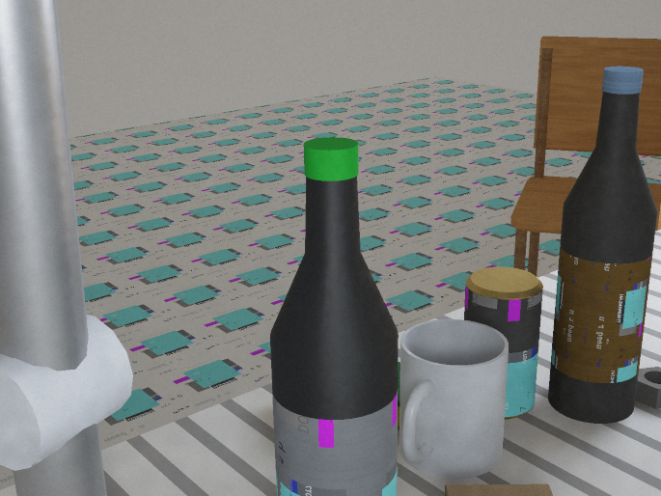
The camera's distance to the bottle at (334, 371) comes out to 0.49 meters.
Comparing the point at (266, 339) and the nut at (658, 387), the more distant object is the point at (266, 339).
From the camera, the mug at (453, 398) is more distant than the point at (316, 384) by 0.18 meters.
